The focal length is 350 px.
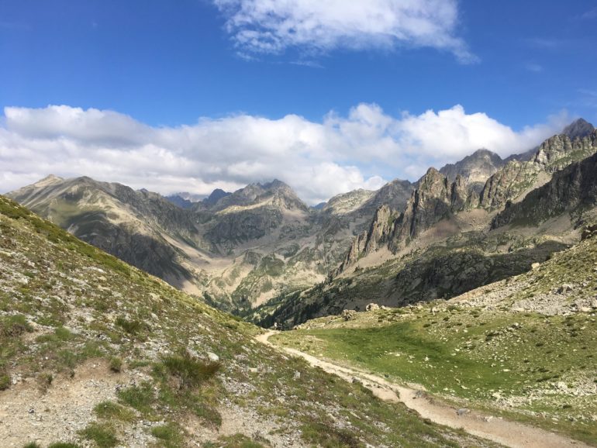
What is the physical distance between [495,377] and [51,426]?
43339 mm

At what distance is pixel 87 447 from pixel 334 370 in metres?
35.4

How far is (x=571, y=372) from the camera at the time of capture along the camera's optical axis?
3725 centimetres

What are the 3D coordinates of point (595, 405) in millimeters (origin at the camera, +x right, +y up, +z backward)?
(27232, -16695, -32406)

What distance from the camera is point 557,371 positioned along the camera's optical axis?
38.1m

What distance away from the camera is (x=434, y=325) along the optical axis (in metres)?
59.1

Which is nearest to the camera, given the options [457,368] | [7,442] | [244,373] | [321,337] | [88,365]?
[7,442]

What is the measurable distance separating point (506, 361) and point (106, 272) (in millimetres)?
48683

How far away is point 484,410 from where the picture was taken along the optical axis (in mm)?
34750

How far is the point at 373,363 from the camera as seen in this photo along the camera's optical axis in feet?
164

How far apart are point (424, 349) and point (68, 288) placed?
45918 millimetres

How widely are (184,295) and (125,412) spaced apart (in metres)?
50.8

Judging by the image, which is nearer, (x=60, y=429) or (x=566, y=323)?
(x=60, y=429)

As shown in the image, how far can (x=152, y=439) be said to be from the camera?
53.0 ft

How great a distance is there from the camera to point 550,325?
46.1 m

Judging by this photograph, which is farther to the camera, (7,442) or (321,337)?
(321,337)

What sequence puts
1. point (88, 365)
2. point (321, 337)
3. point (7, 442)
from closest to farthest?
point (7, 442) → point (88, 365) → point (321, 337)

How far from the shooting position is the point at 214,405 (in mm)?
21422

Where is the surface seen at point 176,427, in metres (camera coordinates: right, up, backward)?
(-6.11, -10.19, -17.67)

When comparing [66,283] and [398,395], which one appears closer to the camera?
[66,283]

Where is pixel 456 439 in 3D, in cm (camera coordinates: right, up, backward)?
(1262, -1721, -2823)

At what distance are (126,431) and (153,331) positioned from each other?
12.3 meters

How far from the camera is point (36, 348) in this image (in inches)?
750
